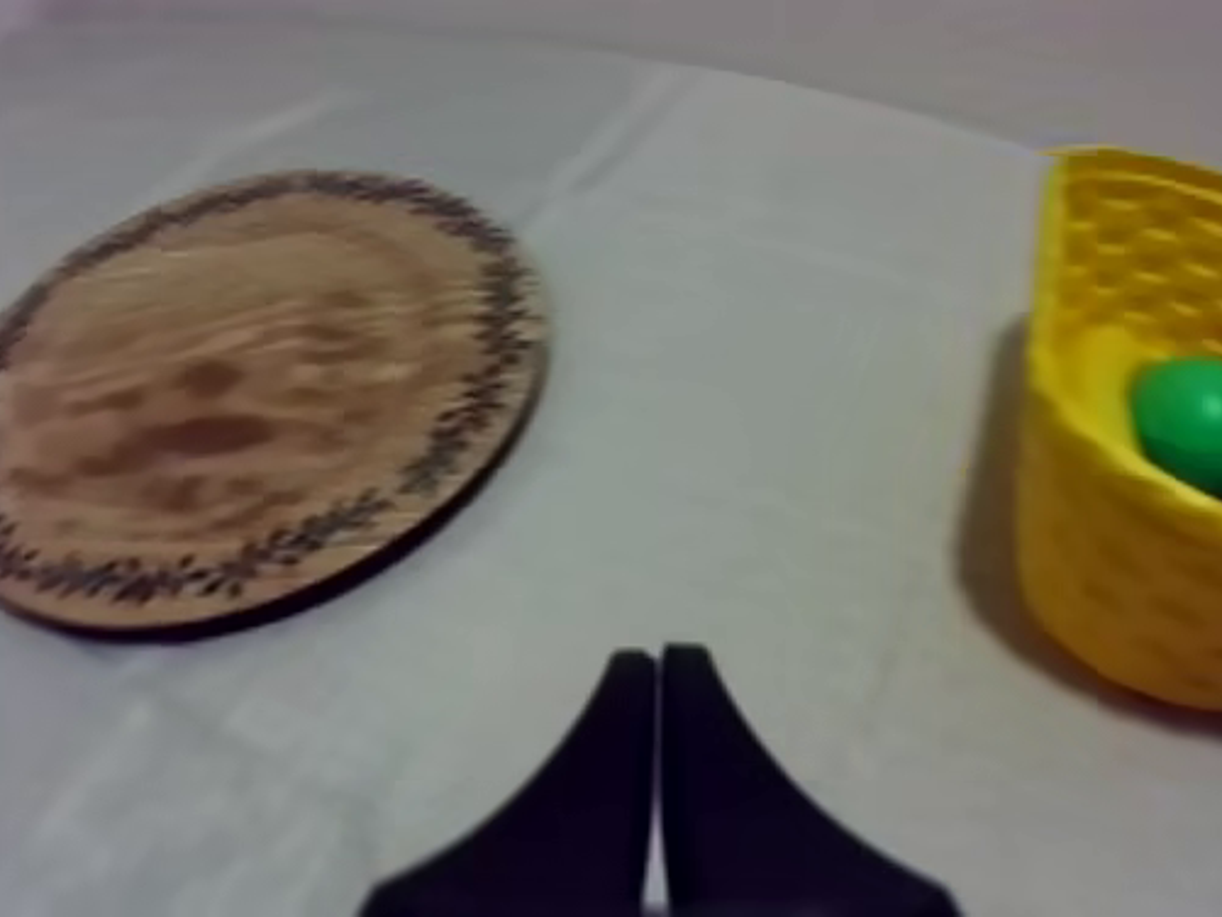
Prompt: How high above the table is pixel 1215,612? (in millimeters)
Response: 63

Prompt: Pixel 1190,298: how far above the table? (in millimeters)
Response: 43

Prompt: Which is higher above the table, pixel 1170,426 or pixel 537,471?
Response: pixel 1170,426

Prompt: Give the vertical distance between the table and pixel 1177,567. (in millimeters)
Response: 76

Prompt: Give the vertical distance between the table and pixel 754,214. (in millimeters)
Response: 0

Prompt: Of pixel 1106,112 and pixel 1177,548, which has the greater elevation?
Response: pixel 1177,548

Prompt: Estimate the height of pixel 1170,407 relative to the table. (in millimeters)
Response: 47

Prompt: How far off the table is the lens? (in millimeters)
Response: 263

